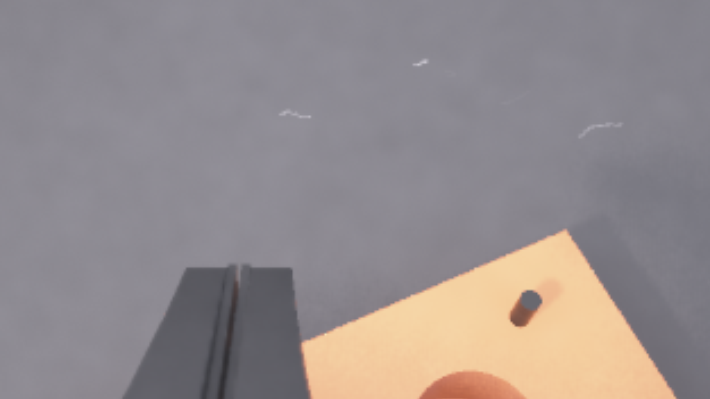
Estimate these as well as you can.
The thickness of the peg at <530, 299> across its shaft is 0.6 centimetres.
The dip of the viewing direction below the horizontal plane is 61 deg.
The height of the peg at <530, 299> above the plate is 1.3 centimetres.
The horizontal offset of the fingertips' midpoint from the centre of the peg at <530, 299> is 9.1 centimetres.
